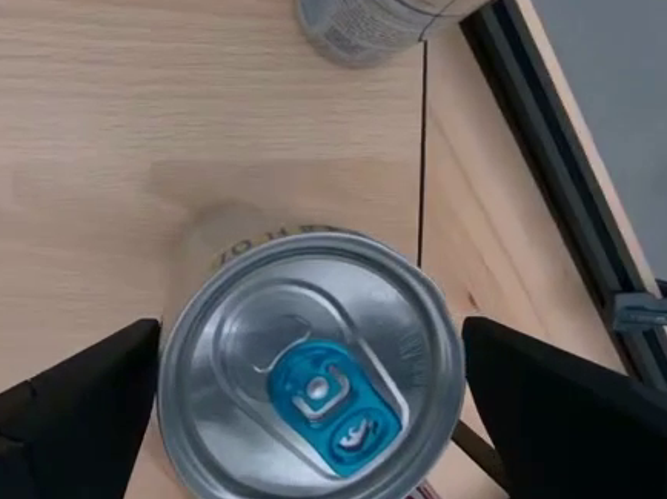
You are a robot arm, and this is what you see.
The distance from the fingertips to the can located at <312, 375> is 1.9 centimeters.
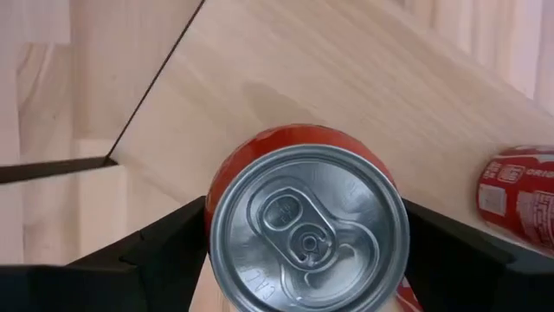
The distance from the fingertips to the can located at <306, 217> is 2.8 centimeters.
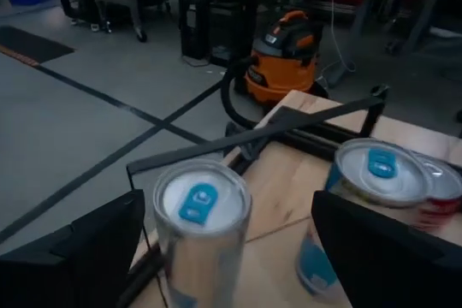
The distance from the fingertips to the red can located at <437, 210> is 21.8 centimeters.
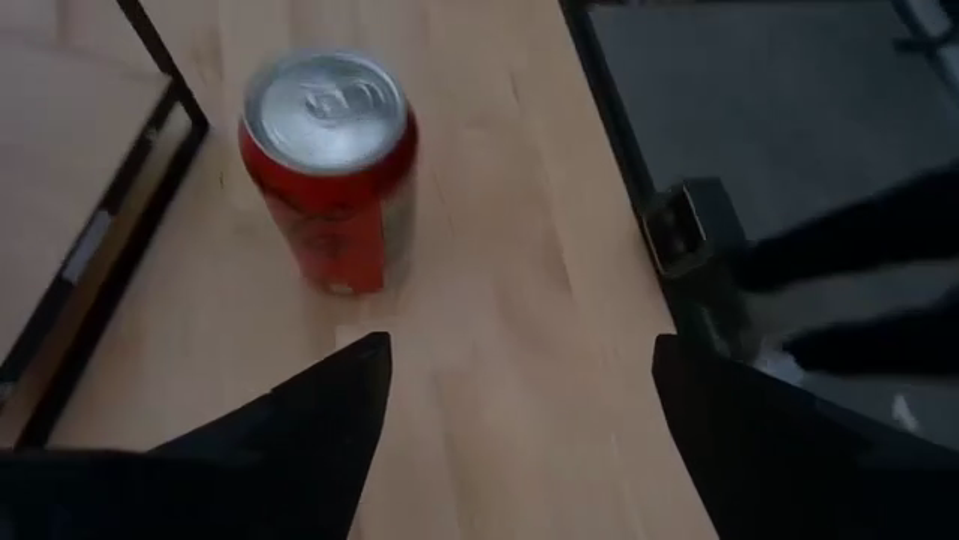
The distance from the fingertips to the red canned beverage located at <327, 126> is 11.0 centimeters.
